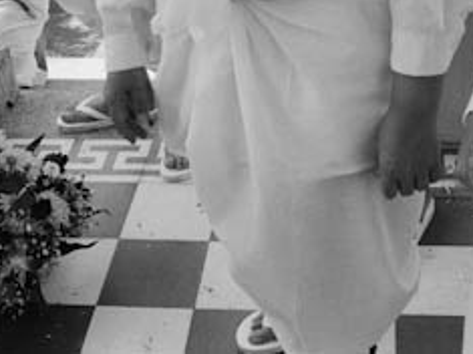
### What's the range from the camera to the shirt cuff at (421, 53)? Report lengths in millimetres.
From where the picture was taken, the shirt cuff at (421, 53) is about 2194 mm away.

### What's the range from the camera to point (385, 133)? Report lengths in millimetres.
From where the picture was taken, point (385, 133) is about 2241 mm away.

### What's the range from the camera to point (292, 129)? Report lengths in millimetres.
From where the picture was taken, point (292, 129) is about 2251 mm away.

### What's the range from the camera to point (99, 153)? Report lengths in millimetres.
From where the picture was taken, point (99, 153) is about 3396 mm away.

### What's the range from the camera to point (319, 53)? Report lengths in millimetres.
From where the picture was taken, point (319, 53) is about 2226 mm away.

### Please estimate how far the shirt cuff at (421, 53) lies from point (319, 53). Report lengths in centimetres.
The real-world distance between the shirt cuff at (421, 53) and point (319, 53) is approximately 15.5 cm.

